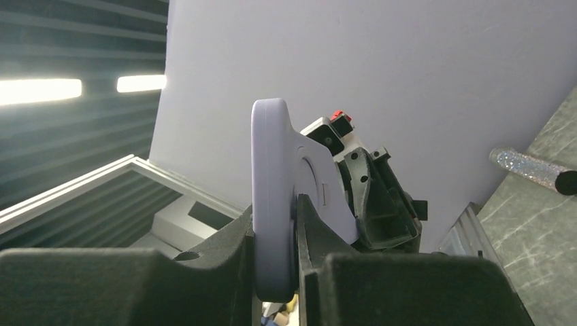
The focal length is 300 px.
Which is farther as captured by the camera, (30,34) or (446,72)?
(30,34)

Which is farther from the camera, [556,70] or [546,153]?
[556,70]

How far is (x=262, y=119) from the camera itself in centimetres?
10.4

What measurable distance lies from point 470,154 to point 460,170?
0.043 metres

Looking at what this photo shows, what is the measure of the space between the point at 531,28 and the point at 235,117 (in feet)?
2.183

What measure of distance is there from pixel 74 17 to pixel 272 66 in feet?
7.364

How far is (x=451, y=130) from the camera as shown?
653mm

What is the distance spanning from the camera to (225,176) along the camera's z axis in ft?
2.857

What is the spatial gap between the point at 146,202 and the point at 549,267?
13.297 feet

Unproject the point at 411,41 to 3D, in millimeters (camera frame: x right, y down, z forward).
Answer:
(246, -251, 615)

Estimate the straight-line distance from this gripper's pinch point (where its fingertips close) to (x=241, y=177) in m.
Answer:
0.722

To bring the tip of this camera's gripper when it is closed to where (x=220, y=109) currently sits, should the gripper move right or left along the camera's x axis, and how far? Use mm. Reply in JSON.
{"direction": "left", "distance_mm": 192}

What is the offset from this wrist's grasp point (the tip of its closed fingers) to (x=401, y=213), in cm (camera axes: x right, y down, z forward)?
(10.7, 3.0, 12.7)

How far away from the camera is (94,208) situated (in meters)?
3.039

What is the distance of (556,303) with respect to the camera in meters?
0.382

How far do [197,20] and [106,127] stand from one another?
2.594 meters

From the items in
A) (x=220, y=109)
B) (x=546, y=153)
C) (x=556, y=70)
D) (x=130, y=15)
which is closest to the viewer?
(x=546, y=153)

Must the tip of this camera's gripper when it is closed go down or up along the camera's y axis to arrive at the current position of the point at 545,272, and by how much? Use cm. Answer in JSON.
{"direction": "down", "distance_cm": 14.0}

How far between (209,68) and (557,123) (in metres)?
0.757

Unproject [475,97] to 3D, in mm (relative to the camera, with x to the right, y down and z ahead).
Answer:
(382, -135, 616)

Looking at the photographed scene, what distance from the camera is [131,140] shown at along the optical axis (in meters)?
3.182

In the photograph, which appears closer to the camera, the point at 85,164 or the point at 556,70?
the point at 556,70

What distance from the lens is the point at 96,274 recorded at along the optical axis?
3.3cm

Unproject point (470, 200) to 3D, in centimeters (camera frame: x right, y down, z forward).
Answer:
(41.9, 9.3, 69.5)

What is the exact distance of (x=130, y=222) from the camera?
3615mm

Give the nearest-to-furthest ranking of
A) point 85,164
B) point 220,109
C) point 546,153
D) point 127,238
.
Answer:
point 546,153, point 220,109, point 85,164, point 127,238

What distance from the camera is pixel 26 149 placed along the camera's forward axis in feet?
7.245
